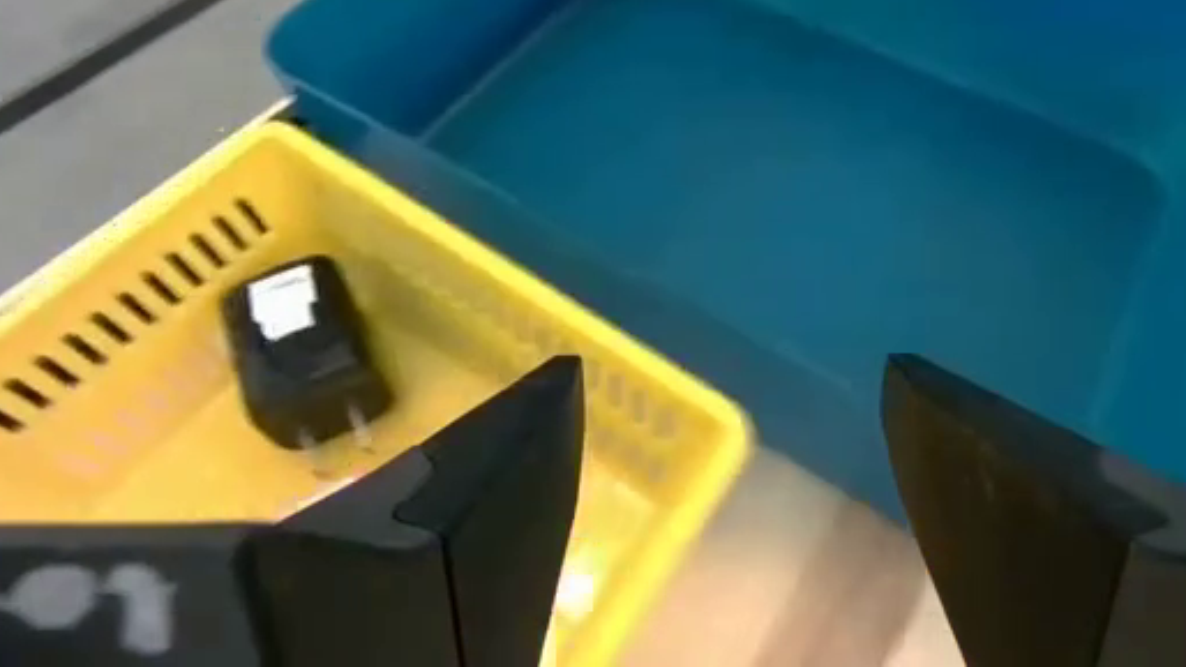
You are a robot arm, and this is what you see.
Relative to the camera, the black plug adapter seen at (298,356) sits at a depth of 18 centimetres.
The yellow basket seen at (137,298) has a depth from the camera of 19 centimetres.
